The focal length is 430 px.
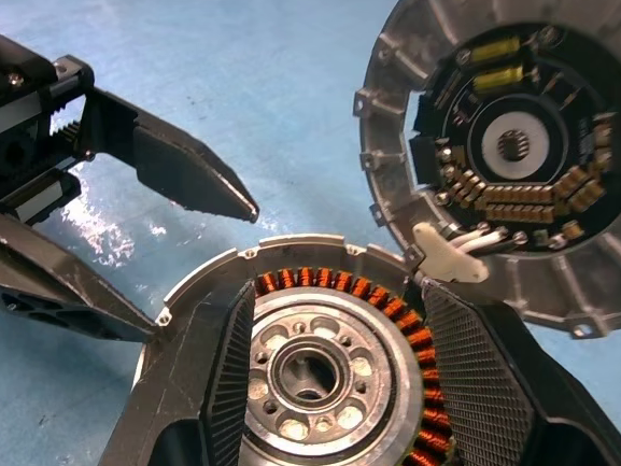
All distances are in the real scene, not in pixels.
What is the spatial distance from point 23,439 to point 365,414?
117 millimetres

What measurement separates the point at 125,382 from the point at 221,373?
103mm

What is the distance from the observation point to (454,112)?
0.115 m

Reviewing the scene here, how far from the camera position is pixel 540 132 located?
10.0 cm

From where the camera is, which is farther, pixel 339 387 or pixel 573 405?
pixel 339 387

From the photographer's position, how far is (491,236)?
0.379 feet

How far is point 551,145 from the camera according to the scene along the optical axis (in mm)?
100

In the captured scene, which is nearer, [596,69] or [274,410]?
[596,69]

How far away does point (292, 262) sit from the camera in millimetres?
148

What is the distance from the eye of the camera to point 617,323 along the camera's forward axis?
0.095 meters

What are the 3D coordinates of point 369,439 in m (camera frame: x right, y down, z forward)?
(0.015, 0.053, 0.108)

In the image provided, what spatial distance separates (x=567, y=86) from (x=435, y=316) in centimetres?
5.9

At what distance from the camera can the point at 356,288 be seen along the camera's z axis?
0.466ft

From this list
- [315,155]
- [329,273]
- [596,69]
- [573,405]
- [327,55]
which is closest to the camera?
[573,405]

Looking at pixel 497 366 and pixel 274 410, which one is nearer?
pixel 497 366

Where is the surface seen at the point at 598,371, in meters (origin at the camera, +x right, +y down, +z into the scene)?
(0.114, 0.055, 0.170)

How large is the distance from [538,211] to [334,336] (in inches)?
2.58

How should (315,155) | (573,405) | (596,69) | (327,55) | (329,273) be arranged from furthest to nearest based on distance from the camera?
(327,55)
(315,155)
(329,273)
(596,69)
(573,405)

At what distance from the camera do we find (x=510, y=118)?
0.343 feet

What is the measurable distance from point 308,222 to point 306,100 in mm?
108

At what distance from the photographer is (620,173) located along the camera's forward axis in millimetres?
90

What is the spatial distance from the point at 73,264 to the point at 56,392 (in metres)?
0.069

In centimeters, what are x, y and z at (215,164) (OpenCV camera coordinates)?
(-3.4, -2.5, 15.1)
